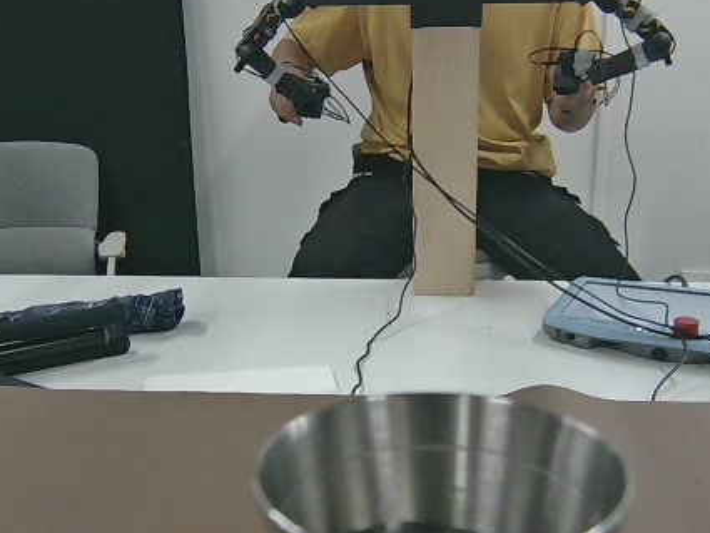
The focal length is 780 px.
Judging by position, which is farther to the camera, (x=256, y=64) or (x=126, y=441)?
(x=256, y=64)

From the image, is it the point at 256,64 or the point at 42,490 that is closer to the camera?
the point at 42,490

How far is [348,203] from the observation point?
4.872 feet

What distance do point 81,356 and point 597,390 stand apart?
59.8 centimetres

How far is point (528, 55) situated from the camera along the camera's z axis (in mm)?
1510

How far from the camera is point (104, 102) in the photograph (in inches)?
89.55

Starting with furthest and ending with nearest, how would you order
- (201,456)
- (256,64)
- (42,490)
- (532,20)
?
1. (532,20)
2. (256,64)
3. (201,456)
4. (42,490)

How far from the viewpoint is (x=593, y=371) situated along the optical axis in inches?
35.16

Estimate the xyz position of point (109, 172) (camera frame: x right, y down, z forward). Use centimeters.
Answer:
(-72.8, -27.7, 232.1)

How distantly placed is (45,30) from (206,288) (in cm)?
135.2

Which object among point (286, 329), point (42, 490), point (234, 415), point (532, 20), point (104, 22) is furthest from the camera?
point (104, 22)

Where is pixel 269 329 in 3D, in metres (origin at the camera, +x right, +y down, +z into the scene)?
(-0.116, 0.086, 1.053)

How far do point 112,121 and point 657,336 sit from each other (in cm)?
181.1

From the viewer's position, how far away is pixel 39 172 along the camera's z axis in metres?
2.231

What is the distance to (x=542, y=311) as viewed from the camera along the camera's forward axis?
110.7 centimetres

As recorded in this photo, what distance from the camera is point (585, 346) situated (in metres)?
0.965

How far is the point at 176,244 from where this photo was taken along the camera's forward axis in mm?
2381

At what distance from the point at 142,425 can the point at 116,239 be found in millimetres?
1720

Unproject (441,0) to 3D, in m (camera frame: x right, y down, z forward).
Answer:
(0.120, -0.368, 1.086)

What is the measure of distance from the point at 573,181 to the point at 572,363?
161.2cm

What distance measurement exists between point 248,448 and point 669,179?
2197mm

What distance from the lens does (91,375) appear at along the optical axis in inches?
35.40
